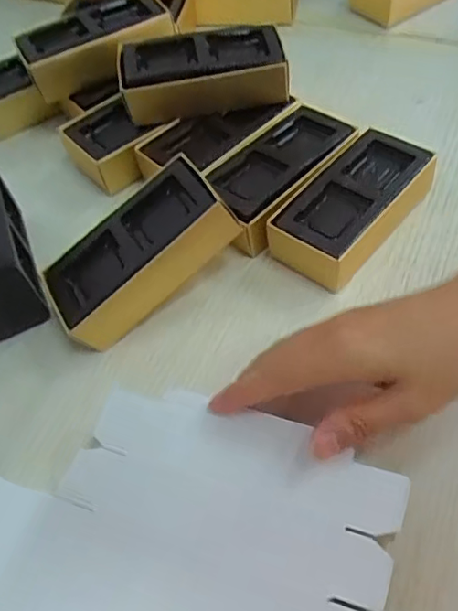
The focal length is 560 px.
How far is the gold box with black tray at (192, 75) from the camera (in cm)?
40.5
